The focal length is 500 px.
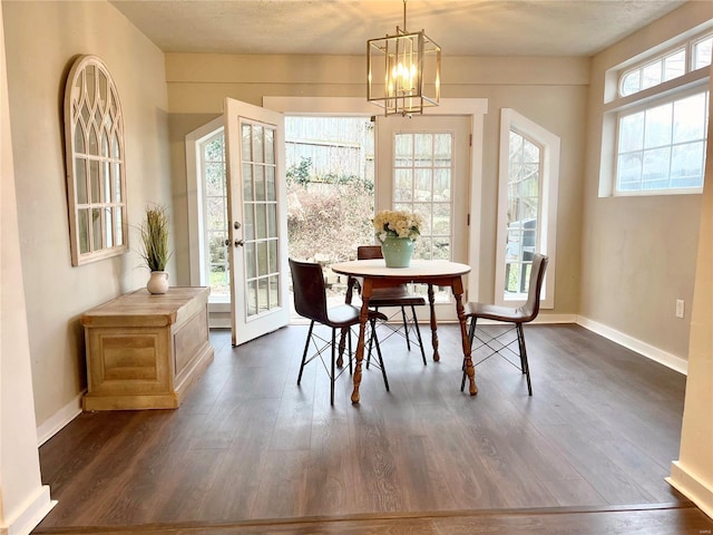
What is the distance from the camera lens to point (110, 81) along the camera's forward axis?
321cm

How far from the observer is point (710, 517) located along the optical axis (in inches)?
70.8

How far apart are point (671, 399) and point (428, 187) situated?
2600mm

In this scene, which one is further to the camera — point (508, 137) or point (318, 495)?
point (508, 137)

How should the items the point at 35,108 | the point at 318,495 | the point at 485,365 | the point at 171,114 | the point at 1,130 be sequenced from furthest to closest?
1. the point at 171,114
2. the point at 485,365
3. the point at 35,108
4. the point at 318,495
5. the point at 1,130

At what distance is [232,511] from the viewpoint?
185cm

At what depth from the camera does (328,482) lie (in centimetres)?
204

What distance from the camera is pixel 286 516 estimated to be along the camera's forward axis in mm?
1812

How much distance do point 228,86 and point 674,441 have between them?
4.15 metres

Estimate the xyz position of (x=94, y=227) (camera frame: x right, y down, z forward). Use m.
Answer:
(-1.56, -0.24, 2.96)

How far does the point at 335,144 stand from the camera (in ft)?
26.0

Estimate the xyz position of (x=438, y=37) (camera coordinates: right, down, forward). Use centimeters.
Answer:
(65, -184, 397)

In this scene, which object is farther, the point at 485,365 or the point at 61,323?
the point at 485,365

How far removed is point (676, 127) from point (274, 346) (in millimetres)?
3417

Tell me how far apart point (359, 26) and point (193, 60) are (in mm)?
1589

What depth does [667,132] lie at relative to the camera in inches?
143

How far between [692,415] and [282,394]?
2.07 m

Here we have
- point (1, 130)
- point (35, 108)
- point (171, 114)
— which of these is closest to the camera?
point (1, 130)

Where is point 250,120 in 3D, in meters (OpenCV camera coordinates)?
(-0.87, -1.20, 4.08)

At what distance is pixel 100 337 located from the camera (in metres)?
2.73

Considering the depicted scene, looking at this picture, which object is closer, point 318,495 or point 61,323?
point 318,495

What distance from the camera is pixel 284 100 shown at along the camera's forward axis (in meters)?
4.46

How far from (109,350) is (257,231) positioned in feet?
5.85
